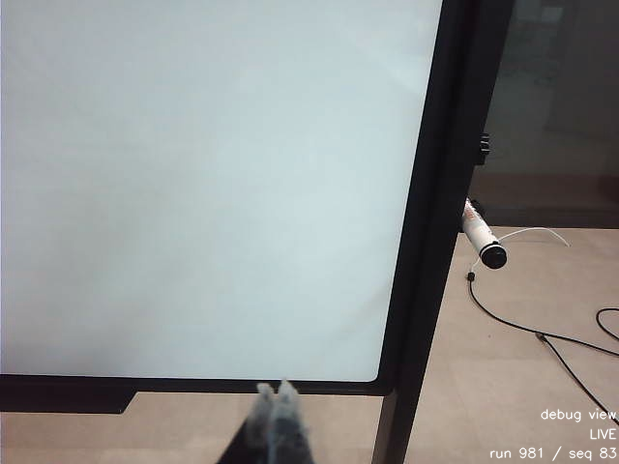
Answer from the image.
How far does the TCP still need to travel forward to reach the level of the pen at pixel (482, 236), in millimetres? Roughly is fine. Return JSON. {"answer_mm": 181}
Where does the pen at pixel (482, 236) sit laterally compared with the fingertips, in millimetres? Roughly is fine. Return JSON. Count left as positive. {"left_mm": -113}
